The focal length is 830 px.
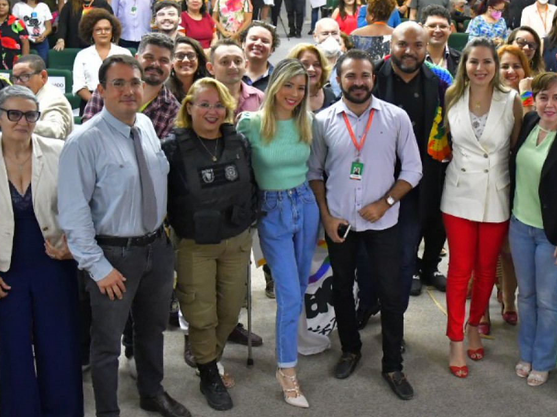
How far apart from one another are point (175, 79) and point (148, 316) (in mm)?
1702

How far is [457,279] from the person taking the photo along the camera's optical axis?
170 inches

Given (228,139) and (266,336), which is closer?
(228,139)

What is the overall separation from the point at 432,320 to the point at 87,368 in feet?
6.71

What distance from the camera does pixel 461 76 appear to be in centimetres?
422

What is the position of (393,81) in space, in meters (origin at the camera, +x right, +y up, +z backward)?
(0.63, 0.70, -4.50)

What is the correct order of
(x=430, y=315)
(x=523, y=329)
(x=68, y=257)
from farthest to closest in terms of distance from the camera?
(x=430, y=315)
(x=523, y=329)
(x=68, y=257)

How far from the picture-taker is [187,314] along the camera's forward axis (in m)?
4.10

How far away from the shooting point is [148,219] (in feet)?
11.8

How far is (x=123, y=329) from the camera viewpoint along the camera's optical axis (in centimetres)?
373

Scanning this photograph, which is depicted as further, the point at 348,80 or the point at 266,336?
the point at 266,336

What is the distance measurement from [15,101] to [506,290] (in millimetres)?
3048

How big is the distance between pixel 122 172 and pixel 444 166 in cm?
177

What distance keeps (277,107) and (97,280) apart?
3.80ft

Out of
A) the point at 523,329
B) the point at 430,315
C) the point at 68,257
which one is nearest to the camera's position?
the point at 68,257

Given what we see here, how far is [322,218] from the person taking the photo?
4208mm

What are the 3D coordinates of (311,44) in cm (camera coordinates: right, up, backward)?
(19, 94, -471)

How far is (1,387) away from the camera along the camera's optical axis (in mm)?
3824

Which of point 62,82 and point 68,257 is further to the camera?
point 62,82

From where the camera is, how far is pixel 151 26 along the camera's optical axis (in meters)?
6.65

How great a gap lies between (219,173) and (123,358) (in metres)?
1.51

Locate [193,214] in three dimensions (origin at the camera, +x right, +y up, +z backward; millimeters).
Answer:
(-377, -24, -3793)

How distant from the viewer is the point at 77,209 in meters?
3.44
